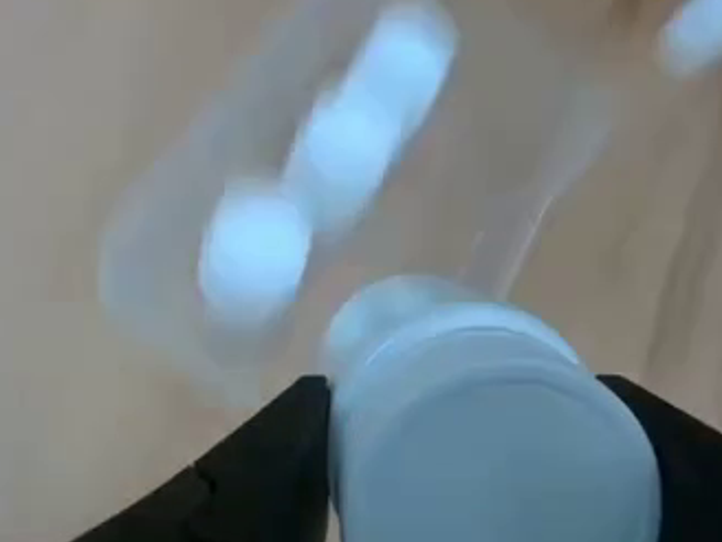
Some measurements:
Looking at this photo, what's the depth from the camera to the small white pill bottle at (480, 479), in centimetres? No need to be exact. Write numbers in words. seven centimetres
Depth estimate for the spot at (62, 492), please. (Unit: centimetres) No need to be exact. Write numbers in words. twenty-eight centimetres
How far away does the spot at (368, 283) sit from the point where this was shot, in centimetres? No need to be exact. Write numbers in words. thirty-five centimetres
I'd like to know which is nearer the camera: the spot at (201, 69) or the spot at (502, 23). the spot at (201, 69)
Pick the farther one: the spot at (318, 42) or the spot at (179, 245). the spot at (318, 42)
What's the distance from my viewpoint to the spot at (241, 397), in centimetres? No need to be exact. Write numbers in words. thirty-one centimetres
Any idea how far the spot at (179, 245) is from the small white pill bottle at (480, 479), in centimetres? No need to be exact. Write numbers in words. twenty-seven centimetres
